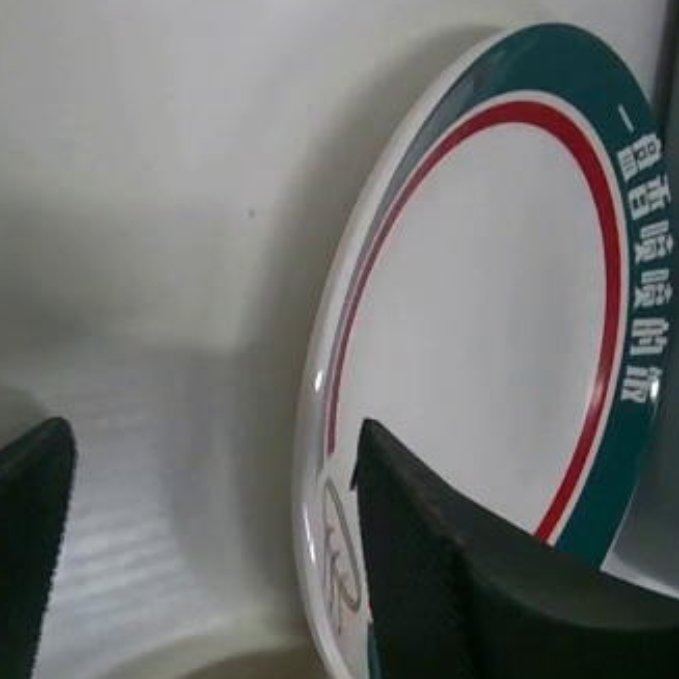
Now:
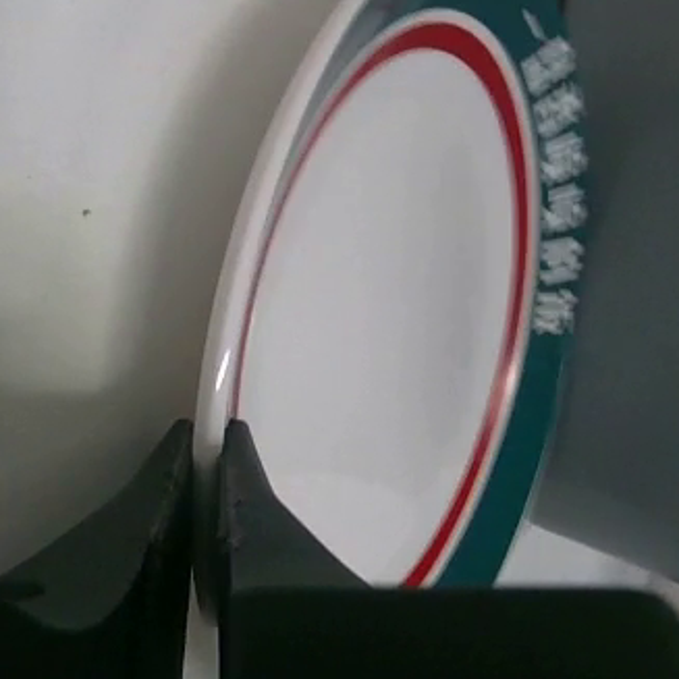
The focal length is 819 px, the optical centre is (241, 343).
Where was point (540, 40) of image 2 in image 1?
[634, 134]
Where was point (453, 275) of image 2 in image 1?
[541, 328]
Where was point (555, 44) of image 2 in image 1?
[648, 139]
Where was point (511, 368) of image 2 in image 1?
[595, 425]
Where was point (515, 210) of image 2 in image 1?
[607, 279]
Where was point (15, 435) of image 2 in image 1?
[167, 376]
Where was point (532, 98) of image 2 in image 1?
[627, 184]
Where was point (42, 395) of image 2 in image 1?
[190, 350]
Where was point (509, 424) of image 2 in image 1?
[590, 477]
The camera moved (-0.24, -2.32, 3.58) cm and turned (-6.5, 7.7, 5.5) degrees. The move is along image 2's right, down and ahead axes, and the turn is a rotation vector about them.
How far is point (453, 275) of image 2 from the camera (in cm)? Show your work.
Match in image 1: (541, 328)
Lens distortion: small
Without the rotation = (541, 328) rotated by (6.5, -7.7, -5.5) degrees = (417, 214)
Shift in y = 214 - 275 = -61 px
Pixels from centre = 214 - 343 = -129 px
Depth = (focal length × move down - pixels from centre × move ahead) / shift = (819 × (-2.32) - (-129) × 3.58) / (-61) = (-1900.08 - (-461.82)) / (-61) = -1438.26 / (-61) = 23.6 cm
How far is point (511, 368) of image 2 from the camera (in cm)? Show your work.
Match in image 1: (595, 425)
Lens distortion: small
Without the rotation = (595, 425) rotated by (6.5, -7.7, -5.5) degrees = (472, 303)
Shift in y = 303 - 368 = -65 px
Pixels from centre = 303 - 343 = -40 px
Depth = (focal length × move down - pixels from centre × move ahead) / shift = (819 × (-2.32) - (-40) × 3.58) / (-65) = (-1900.08 - (-143.2)) / (-65) = -1756.88 / (-65) = 27.0 cm
